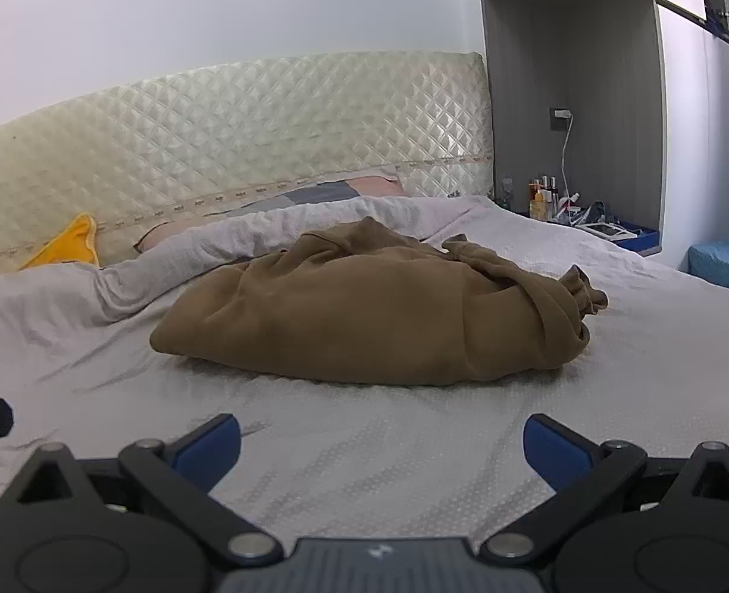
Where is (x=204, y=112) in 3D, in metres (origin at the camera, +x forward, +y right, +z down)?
(1.078, -0.437, -0.501)

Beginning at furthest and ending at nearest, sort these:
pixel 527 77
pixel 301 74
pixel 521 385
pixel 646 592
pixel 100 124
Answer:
pixel 527 77
pixel 301 74
pixel 100 124
pixel 521 385
pixel 646 592

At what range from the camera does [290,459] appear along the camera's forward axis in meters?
0.402

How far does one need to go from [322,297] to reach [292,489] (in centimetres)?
24.5

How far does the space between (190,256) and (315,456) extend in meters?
0.536

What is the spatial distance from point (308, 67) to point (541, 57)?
865mm

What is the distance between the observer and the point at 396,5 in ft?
4.106

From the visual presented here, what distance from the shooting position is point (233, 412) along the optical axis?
483mm

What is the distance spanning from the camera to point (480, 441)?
0.405m

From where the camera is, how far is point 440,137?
4.298 feet

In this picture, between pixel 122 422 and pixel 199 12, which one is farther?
pixel 199 12

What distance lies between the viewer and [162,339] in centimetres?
56.5

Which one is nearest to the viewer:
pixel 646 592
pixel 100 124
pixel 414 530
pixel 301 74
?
pixel 646 592

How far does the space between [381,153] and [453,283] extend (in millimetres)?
835

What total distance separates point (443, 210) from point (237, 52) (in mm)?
776

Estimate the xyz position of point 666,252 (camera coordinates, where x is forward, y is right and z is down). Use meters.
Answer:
(1.277, 1.046, -0.164)

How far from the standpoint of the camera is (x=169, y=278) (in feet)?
2.599

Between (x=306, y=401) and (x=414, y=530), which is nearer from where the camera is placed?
(x=414, y=530)

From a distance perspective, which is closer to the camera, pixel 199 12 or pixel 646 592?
pixel 646 592

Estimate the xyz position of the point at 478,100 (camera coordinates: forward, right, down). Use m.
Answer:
(1.325, 0.367, -0.648)

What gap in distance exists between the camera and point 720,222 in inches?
54.56

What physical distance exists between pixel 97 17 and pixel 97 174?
1.652 feet

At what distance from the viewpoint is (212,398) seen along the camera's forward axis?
51.4 centimetres
